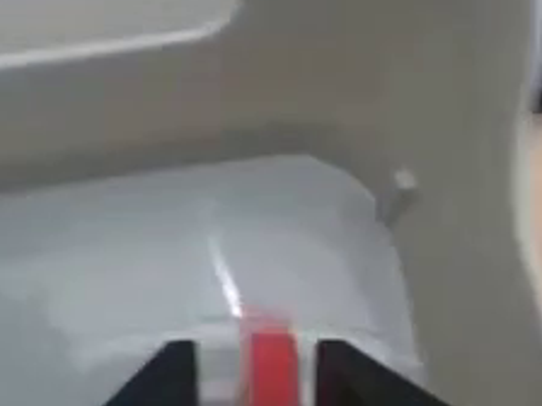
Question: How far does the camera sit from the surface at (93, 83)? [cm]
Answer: Maybe 14.0 cm.

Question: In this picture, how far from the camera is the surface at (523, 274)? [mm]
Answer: It's about 122 mm away.

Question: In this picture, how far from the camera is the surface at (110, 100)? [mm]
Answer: About 145 mm.

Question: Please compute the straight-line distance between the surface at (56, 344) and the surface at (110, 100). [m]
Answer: It's about 0.053 m.

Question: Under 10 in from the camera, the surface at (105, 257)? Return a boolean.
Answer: true

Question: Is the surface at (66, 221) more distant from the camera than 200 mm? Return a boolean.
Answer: false

